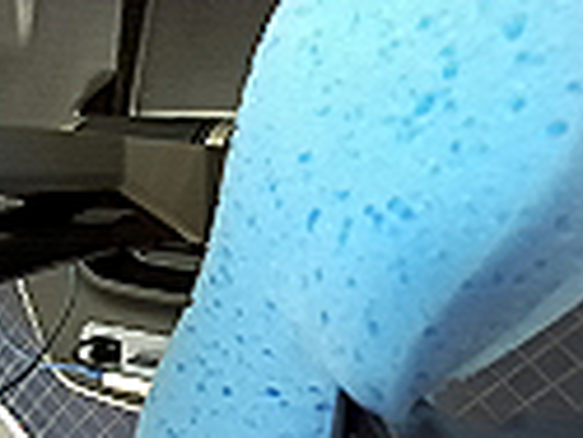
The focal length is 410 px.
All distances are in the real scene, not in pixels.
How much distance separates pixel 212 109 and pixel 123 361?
0.288 m

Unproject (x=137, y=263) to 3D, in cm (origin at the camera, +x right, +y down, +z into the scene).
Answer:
(-17.1, 5.0, 45.7)

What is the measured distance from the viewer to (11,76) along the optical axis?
48.1 centimetres

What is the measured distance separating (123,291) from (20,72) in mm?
288

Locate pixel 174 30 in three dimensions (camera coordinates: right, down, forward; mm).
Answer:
(-128, -208, 453)

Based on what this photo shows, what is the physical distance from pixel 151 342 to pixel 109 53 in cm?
31.2

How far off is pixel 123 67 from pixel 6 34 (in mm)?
159

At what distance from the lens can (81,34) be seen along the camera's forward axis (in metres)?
0.450

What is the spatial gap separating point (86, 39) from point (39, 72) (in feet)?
0.238

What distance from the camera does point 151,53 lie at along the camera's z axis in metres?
0.459

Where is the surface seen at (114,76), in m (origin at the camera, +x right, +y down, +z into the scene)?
(-0.192, -0.154, 0.446)

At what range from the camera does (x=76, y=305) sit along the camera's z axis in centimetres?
46.0

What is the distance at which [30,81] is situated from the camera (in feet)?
1.552

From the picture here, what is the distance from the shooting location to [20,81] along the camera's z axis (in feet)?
1.566

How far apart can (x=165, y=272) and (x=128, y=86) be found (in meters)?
0.212

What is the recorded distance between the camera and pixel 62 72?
0.459 m

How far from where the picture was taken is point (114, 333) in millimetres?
447

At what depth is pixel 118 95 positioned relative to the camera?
1.487ft
